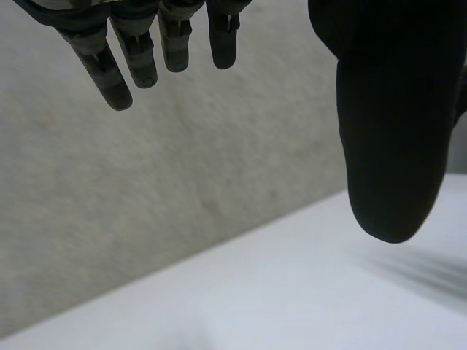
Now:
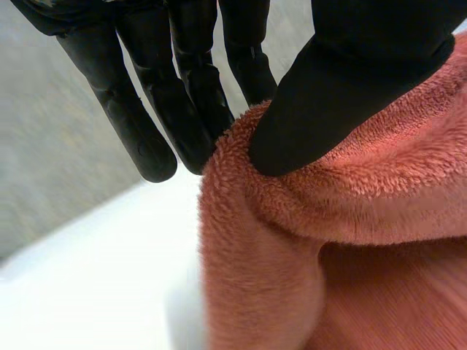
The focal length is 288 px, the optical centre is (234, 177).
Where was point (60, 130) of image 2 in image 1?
[59, 240]
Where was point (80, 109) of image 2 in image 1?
[82, 222]
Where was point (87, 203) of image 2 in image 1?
[66, 309]
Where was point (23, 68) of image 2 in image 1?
[42, 186]
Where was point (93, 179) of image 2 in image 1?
[77, 287]
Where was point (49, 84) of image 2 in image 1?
[60, 199]
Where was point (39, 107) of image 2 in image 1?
[45, 218]
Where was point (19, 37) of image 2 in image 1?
[46, 161]
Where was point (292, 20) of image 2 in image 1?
[282, 159]
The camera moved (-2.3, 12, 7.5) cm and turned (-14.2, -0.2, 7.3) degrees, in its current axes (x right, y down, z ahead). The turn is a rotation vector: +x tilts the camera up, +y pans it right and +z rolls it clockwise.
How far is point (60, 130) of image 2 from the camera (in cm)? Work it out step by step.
Same point in image 1: (59, 240)
Lens distortion: small
With the camera's turn undone = (59, 240) rotated by (14.2, 0.2, -7.3) degrees = (70, 189)
Shift in y = 189 − 130 = 59 px
Pixels from centre = 189 − 177 = 12 px
Depth = (focal length × move down − pixels from centre × move ahead) ÷ shift = (288 × 12 − 12 × 7.5) ÷ 59 = (3456 − 90) ÷ 59 = 3366 ÷ 59 = 57.1 cm
